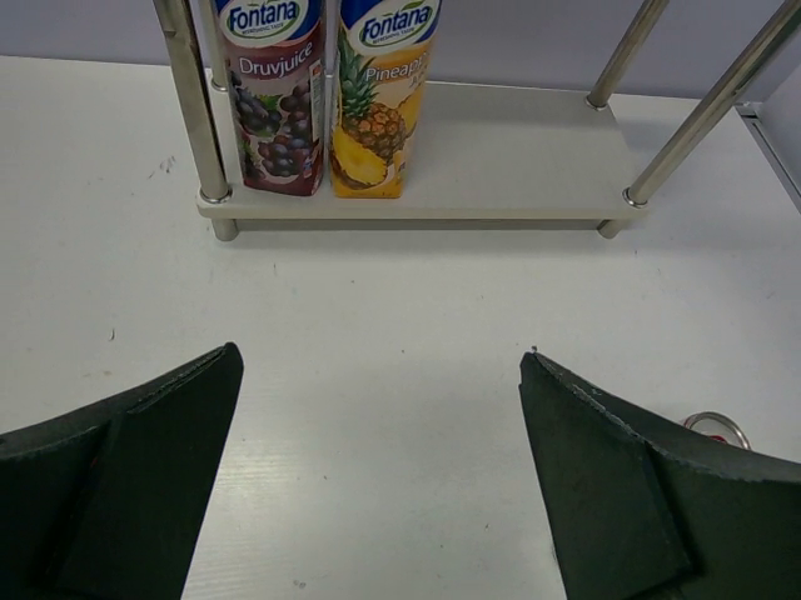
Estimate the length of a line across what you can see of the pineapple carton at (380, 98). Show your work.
True size ≈ 7.0 cm
Edge pixels: (336, 95), (421, 101)
Size in pixels = √((421 - 336)² + (101 - 95)²) = 85 px
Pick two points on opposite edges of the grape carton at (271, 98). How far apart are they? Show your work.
True size ≈ 7.2 cm
Edge pixels: (230, 98), (322, 98)
Size in pixels = 322 - 230 = 92 px
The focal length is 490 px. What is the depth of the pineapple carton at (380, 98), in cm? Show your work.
Depth = focal length × true size / size in pixels = 490 × 7.0 / 85 = 40.4 cm
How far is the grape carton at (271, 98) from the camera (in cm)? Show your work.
Depth = focal length × true size / size in pixels = 490 × 7.2 / 92 = 38.3 cm
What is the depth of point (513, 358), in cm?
51.4
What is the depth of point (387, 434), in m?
0.456
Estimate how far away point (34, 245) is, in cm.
49.2
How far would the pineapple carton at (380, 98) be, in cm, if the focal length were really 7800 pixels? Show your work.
Depth = focal length × true size / size in pixels = 7800 × 7.0 / 85 = 642.4 cm
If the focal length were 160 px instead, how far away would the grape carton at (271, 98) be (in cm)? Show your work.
Depth = focal length × true size / size in pixels = 160 × 7.2 / 92 = 12.5 cm
